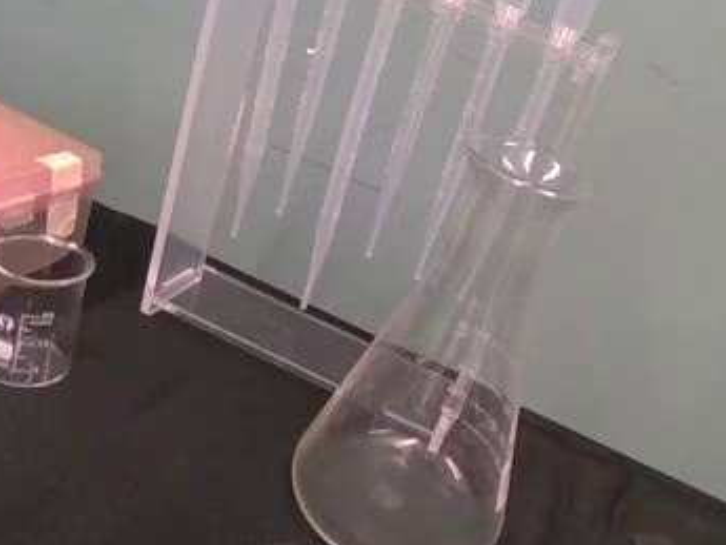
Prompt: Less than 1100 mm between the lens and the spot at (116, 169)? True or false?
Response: true

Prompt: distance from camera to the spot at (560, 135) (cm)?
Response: 32.7

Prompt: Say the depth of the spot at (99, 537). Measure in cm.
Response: 27.8

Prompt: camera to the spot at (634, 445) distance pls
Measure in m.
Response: 0.680

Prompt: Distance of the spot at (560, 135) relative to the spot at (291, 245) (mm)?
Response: 398

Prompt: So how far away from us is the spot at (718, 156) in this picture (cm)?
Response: 58.0

